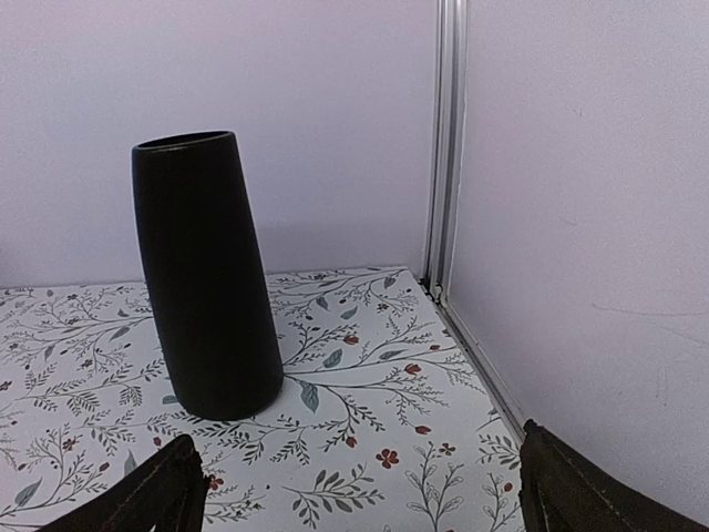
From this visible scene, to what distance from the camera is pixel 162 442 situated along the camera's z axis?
0.247m

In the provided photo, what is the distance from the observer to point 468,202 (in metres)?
0.454

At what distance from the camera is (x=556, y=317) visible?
0.941 ft

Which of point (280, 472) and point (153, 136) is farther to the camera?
point (153, 136)

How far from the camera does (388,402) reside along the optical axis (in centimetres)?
30.2

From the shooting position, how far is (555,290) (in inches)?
11.28

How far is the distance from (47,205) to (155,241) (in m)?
0.387

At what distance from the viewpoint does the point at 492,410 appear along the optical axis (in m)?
0.289

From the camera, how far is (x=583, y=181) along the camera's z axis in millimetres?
243

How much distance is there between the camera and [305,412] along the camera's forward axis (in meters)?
0.290

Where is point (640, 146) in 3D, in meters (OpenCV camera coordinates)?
(0.176, -0.072, 0.180)

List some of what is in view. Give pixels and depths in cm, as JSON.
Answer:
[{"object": "black vase", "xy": [205, 277], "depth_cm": 22.5}]

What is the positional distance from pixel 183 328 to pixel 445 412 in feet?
0.701

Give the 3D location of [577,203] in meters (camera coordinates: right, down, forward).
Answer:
(0.169, -0.046, 0.252)

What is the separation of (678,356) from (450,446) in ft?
0.570

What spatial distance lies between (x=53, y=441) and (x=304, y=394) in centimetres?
23.2

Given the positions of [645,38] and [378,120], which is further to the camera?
[378,120]

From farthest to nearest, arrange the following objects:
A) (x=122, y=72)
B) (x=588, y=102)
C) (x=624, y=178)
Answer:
1. (x=122, y=72)
2. (x=588, y=102)
3. (x=624, y=178)
